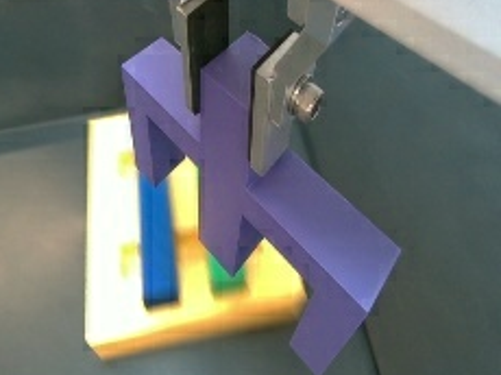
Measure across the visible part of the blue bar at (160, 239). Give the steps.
Real size ≈ 3.2 cm
Edges: (142, 241), (172, 239)
Size in the image = √((172 − 142)² + (241 − 239)²) = 30 px
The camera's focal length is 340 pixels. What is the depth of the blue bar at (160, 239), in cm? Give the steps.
Distance = focal length × real size ÷ size in the image = 340 × 3.2 ÷ 30 = 36.3 cm
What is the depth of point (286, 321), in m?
0.403
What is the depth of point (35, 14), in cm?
44.4
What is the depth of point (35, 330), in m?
0.400
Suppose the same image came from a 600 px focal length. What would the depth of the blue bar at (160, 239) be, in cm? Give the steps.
Distance = focal length × real size ÷ size in the image = 600 × 3.2 ÷ 30 = 64.0 cm
